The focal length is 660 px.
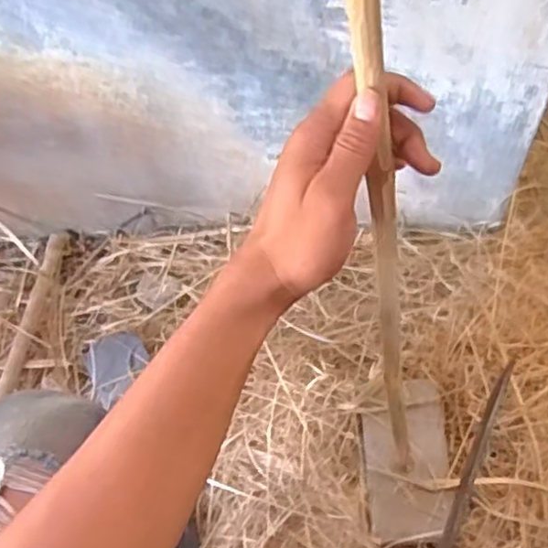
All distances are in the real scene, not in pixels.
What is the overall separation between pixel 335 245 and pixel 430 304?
0.611 metres

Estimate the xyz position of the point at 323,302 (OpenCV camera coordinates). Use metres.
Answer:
(0.074, 0.043, 0.967)

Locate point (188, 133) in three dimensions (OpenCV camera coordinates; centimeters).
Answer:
(-10.7, -18.2, 91.4)

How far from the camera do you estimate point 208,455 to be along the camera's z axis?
360mm

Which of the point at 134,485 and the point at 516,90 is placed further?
the point at 516,90

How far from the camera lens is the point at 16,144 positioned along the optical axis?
0.948 m

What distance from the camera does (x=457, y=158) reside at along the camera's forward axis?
885mm

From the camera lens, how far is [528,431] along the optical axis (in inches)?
31.19

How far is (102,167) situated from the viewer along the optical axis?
3.226 feet

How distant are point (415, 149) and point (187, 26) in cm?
45.5

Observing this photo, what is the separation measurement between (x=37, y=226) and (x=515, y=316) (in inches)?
29.67

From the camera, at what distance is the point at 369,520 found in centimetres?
77.8

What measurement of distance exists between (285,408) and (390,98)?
1.763 ft

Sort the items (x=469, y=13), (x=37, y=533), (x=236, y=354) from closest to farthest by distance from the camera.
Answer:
(x=37, y=533) → (x=236, y=354) → (x=469, y=13)

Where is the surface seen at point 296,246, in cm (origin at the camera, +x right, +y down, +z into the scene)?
(1.3, -1.4, 35.9)

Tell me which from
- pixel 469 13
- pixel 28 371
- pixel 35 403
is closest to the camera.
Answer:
pixel 35 403

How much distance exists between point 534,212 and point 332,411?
48.5 centimetres

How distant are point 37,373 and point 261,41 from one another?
22.04 inches

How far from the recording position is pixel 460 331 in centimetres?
88.9

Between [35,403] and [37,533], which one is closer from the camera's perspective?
[37,533]

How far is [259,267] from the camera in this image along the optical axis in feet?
1.205

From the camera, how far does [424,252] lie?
0.996m

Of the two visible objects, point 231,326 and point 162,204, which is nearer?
point 231,326
